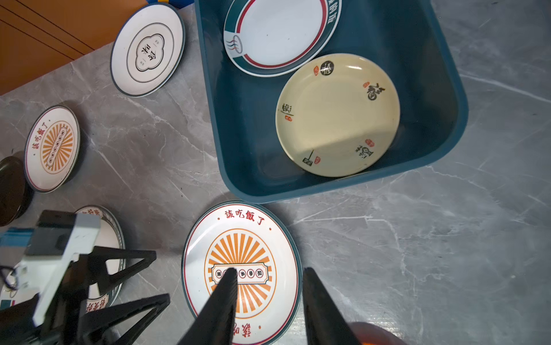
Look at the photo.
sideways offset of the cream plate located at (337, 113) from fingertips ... 9.0 centimetres right
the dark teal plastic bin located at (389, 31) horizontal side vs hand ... Right
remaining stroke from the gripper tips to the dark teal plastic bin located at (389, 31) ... 22.9 centimetres
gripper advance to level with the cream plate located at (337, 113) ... 20.5 centimetres
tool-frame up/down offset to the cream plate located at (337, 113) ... 3.3 centimetres up
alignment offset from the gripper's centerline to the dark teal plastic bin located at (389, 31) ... 15.0 centimetres right, 12.3 centimetres up
